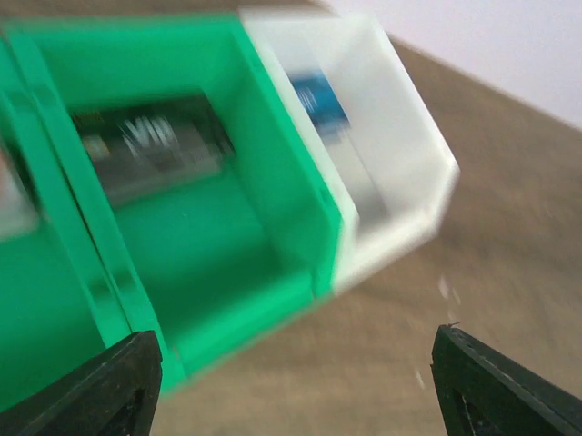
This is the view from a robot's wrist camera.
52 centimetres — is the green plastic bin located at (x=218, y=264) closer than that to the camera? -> yes
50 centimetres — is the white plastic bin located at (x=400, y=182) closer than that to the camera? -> yes
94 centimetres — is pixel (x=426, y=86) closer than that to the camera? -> yes
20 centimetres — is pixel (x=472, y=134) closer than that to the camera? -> no
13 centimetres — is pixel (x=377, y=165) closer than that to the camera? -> no
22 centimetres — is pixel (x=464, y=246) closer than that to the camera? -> no
